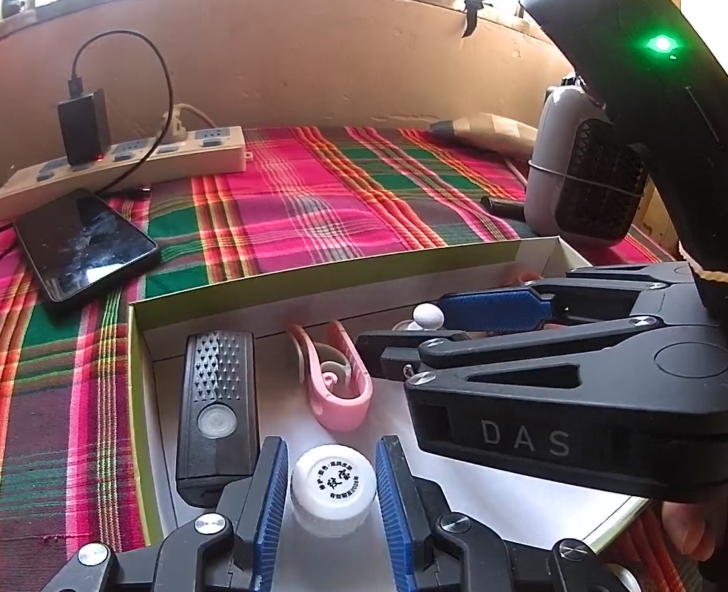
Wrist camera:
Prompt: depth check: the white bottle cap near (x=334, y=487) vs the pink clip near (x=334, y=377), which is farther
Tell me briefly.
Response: The pink clip, by depth.

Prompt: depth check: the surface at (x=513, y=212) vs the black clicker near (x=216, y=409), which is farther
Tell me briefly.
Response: The surface at (x=513, y=212), by depth.

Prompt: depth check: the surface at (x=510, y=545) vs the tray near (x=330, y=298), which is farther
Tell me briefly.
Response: The tray near (x=330, y=298), by depth.

